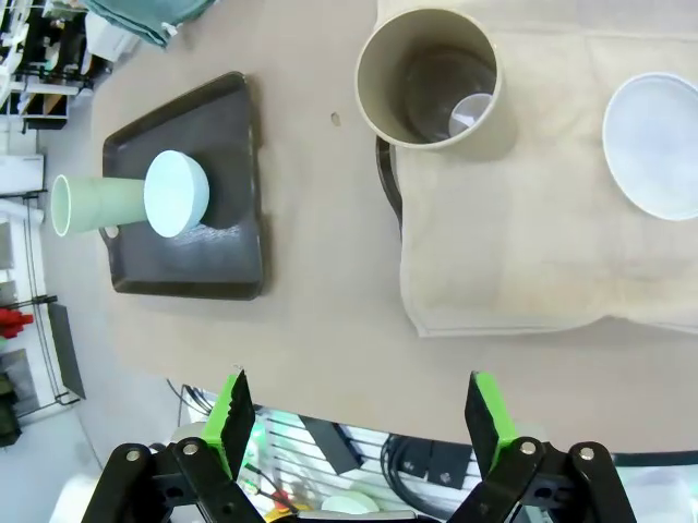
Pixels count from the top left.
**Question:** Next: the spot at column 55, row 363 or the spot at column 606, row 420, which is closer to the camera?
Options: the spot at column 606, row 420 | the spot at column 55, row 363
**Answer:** the spot at column 606, row 420

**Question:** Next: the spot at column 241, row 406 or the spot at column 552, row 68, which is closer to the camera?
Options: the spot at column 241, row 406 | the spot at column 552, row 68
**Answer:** the spot at column 241, row 406

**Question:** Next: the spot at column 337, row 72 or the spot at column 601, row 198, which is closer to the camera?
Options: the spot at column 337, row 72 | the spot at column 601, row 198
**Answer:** the spot at column 601, row 198

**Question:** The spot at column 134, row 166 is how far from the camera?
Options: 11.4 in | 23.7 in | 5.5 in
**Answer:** 23.7 in

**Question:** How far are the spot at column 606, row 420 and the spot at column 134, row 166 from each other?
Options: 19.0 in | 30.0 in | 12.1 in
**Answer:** 30.0 in

